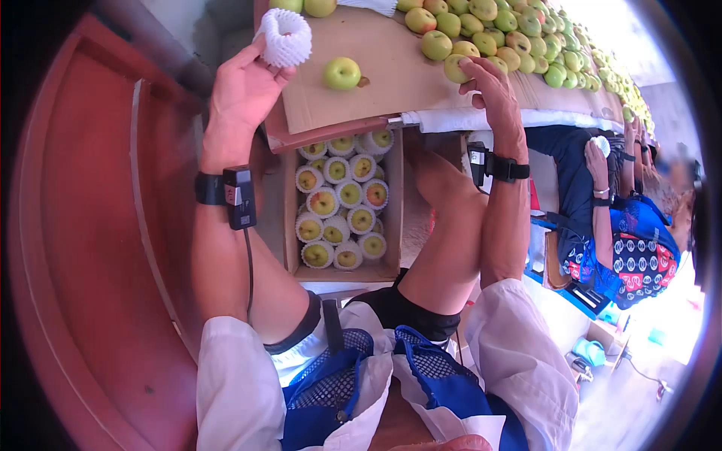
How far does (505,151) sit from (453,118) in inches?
4.75

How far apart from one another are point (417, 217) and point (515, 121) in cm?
56.7

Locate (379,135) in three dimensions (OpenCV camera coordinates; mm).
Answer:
(50, -242, 532)

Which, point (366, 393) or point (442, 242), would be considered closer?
point (366, 393)

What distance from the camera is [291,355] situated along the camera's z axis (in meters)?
0.390

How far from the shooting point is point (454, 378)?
0.233 metres

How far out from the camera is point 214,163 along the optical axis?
0.689ft

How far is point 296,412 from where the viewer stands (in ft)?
0.718

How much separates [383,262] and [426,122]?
0.404 m

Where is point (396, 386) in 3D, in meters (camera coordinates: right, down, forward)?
(0.053, 0.216, 0.272)

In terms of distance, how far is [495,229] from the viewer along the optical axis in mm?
312

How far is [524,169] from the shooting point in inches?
10.28

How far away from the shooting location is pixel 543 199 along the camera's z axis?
660 mm

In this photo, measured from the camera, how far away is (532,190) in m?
0.723

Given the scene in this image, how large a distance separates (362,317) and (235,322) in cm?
27.3

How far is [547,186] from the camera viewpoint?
0.627 meters

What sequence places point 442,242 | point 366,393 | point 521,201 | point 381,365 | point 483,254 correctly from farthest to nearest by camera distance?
point 442,242 → point 483,254 → point 521,201 → point 381,365 → point 366,393

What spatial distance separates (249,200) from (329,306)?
34.2cm

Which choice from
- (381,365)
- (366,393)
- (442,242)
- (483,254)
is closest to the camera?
(366,393)

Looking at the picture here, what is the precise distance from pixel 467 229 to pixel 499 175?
0.112 metres

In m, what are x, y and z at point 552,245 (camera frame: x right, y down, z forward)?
(0.693, 0.044, 0.611)

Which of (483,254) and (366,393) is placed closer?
(366,393)

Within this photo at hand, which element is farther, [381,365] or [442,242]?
[442,242]
